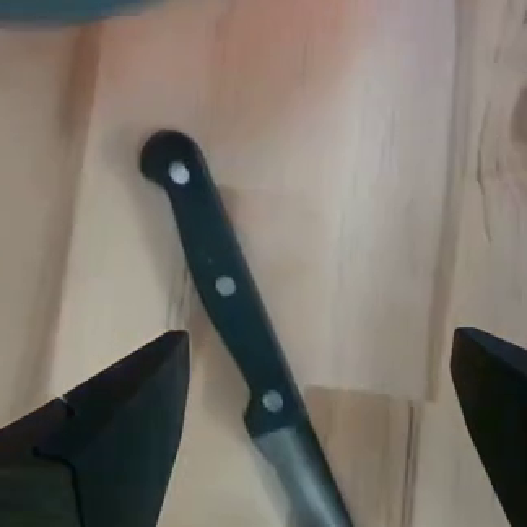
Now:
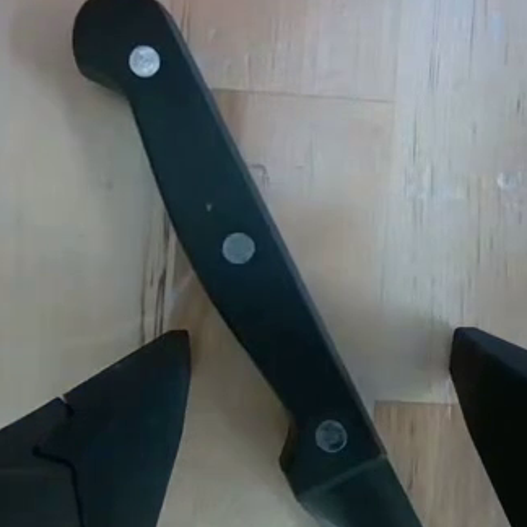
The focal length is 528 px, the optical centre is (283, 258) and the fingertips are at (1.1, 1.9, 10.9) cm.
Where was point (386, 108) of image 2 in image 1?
[325, 206]
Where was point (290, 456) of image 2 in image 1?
[248, 413]
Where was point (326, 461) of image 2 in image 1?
[270, 417]
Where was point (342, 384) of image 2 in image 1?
[281, 370]
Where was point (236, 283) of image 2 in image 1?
[223, 306]
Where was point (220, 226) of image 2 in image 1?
[216, 272]
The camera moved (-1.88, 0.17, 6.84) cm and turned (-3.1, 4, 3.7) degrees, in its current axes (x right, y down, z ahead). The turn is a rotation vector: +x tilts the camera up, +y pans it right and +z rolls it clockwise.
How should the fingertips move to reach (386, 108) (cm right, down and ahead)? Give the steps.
In image 1: (325, 206)
Lens distortion: small
Without the rotation = (325, 206) rotated by (3.1, -4, -3.7) degrees = (284, 176)
Disparity in x = 284 - 386 = -102 px
Pixels from centre = 284 - 283 = 1 px
Depth = (focal length * move right - pixels from centre * move ahead) / disparity = (528 * (-1.88) - 1 * 6.84) / (-102) = (-992.64 - 6.84) / (-102) = -999.48 / (-102) = 9.8 cm
Right of the camera = (x - centre x) * depth / focal length = (386 - 283) * 9.8 / 528 = 1.9 cm
Down from the camera = (y - centre y) * depth / focal length = (108 - 258) * 9.8 / 528 = -2.8 cm
Offset = (right, down, depth) - fingertips = (1.9, -2.8, 9.8) - (1.1, 1.9, 10.9) = (0.8, -4.7, -1.1) cm
Is that point where the fingertips would close? no
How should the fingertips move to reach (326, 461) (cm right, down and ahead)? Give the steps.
In image 1: (270, 417)
Lens distortion: small
Without the rotation = (270, 417) rotated by (3.1, -4, -3.7) degrees = (243, 388)
Disparity in x = 243 - 326 = -83 px
Pixels from centre = 243 - 283 = -40 px
Depth = (focal length * move right - pixels from centre * move ahead) / disparity = (528 * (-1.88) - (-40) * 6.84) / (-83) = (-992.64 - (-273.6)) / (-83) = -719.04 / (-83) = 8.7 cm
Right of the camera = (x - centre x) * depth / focal length = (326 - 283) * 8.7 / 528 = 0.7 cm
Down from the camera = (y - centre y) * depth / focal length = (461 - 258) * 8.7 / 528 = 3.3 cm
Offset = (right, down, depth) - fingertips = (0.7, 3.3, 8.7) - (1.1, 1.9, 10.9) = (-0.4, 1.4, -2.2) cm
Is that point where the fingertips would close? maybe
